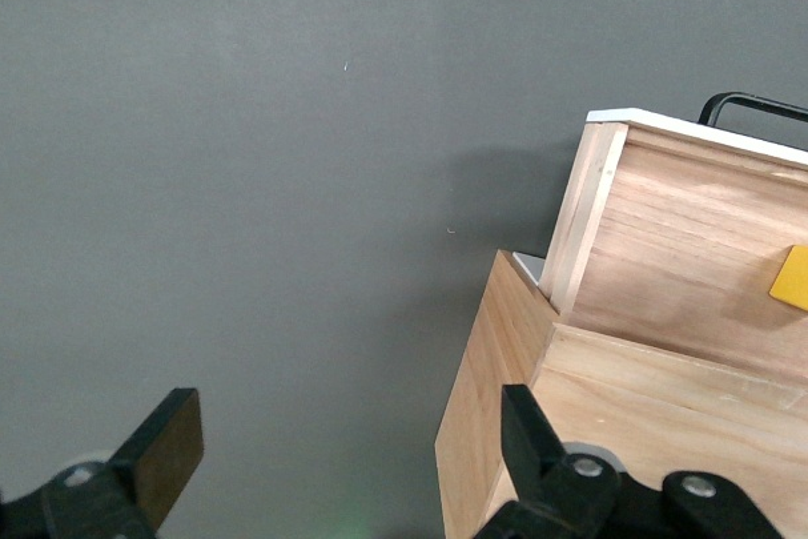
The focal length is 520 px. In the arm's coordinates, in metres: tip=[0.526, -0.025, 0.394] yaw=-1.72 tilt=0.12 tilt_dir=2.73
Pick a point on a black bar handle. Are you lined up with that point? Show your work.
Black bar handle: at (738, 99)
Where the gripper would land: (387, 207)
Error right in the picture ~ 0.276 m
Error up in the picture ~ 0.103 m
Picture right, in the arm's axes = (cos(yaw), sin(yaw)) = (cos(-1.72), sin(-1.72)) = (-0.149, -0.989)
Picture up, in the arm's axes = (-sin(yaw), cos(yaw)) = (0.989, -0.149)
Move = error right * picture right + error up * picture up = 0.276 * (-0.149, -0.989) + 0.103 * (0.989, -0.149) = (0.061, -0.288) m
Target = tip + move = (0.526, -0.025) + (0.061, -0.288) = (0.587, -0.313) m
Length of the move = sqrt(0.061**2 + (-0.288)**2) = 0.294 m
Lined up (within 0.02 m)? 0.294 >= 0.02, so no
